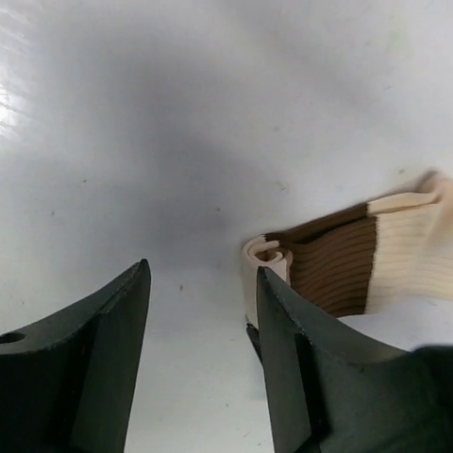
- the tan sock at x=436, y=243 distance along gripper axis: 7.3 centimetres
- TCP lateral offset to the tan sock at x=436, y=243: right 15.5 centimetres
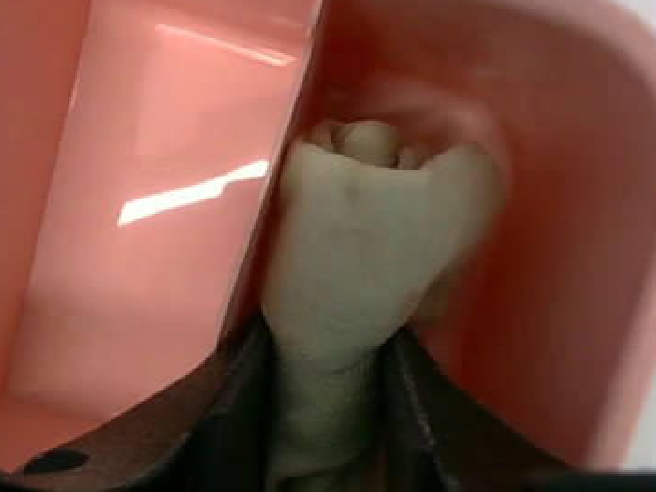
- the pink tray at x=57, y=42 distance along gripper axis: 5.4 centimetres
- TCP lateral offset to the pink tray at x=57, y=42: left 6.2 centimetres
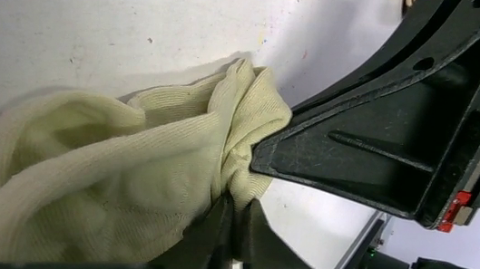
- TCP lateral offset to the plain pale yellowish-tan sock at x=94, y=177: left 3.3 centimetres
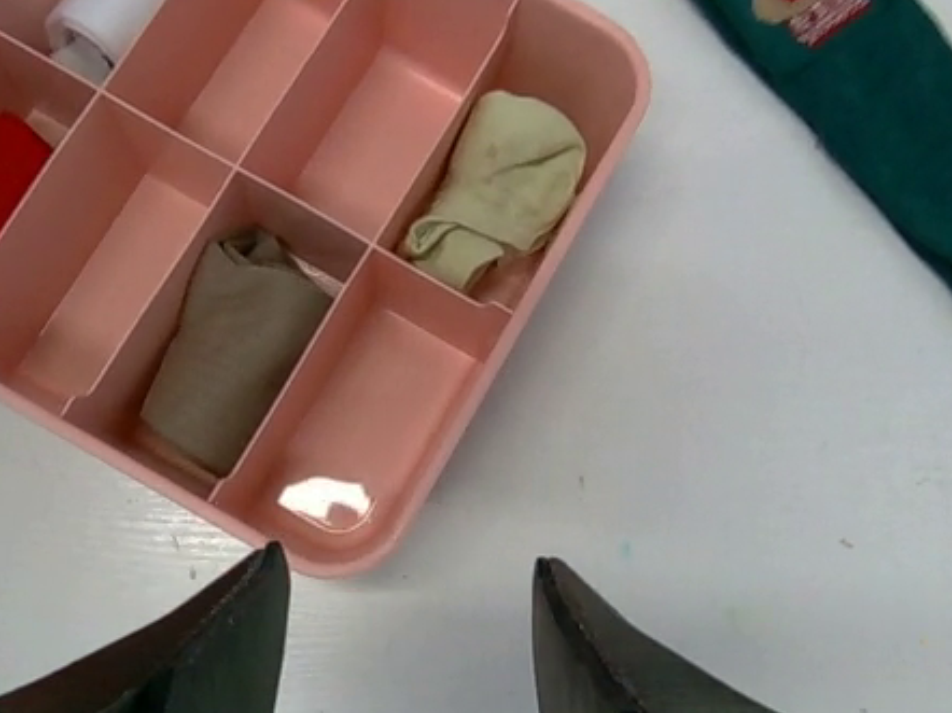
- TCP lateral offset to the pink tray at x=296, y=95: left 5.5 centimetres
